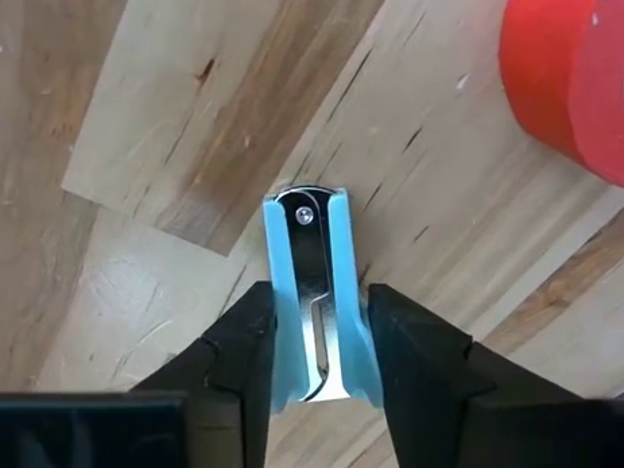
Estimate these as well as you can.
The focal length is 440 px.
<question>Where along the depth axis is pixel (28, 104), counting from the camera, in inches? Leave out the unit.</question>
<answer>3.6</answer>
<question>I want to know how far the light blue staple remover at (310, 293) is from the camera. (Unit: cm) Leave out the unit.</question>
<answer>10.9</answer>
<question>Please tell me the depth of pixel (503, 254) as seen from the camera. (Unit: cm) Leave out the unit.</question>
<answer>13.0</answer>
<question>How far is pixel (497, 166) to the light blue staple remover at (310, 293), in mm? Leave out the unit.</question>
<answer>58</answer>
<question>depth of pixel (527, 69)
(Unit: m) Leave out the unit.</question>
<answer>0.089</answer>
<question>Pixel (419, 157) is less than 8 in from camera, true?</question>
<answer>yes</answer>
